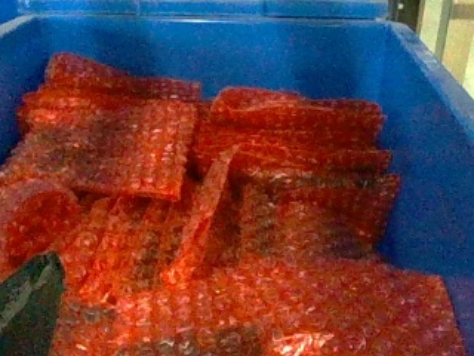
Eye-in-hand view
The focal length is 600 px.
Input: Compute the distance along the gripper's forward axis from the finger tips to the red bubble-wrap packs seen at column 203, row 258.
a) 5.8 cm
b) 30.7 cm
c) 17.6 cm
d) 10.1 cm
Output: c) 17.6 cm
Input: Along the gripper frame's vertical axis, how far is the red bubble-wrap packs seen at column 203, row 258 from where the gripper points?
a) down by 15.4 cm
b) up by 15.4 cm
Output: a) down by 15.4 cm
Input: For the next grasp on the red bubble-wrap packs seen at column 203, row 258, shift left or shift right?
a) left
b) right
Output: a) left
